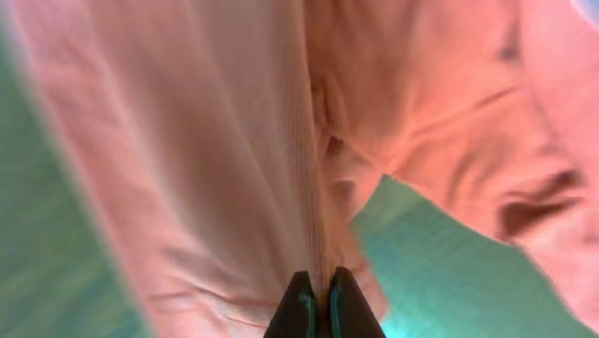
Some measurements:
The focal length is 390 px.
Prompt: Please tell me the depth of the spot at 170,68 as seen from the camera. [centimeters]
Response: It's roughly 15 cm from the lens.

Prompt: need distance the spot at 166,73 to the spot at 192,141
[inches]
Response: It's about 1 in.

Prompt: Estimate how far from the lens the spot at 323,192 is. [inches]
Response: Depth: 6 in.

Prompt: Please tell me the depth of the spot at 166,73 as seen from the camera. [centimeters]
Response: Somewhere near 15 cm.

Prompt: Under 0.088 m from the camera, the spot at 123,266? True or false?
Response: false

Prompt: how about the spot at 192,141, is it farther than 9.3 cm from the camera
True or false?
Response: true

